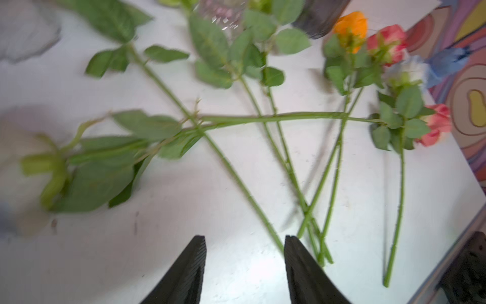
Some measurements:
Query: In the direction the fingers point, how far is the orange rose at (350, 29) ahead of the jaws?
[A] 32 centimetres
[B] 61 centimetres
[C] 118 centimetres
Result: A
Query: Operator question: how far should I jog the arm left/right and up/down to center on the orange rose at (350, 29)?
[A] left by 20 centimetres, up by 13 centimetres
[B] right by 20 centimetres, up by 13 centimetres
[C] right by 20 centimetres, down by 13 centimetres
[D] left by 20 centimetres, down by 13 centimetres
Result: B
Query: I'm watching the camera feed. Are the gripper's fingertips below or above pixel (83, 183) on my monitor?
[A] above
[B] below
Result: B
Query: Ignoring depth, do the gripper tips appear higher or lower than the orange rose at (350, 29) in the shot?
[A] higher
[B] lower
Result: B
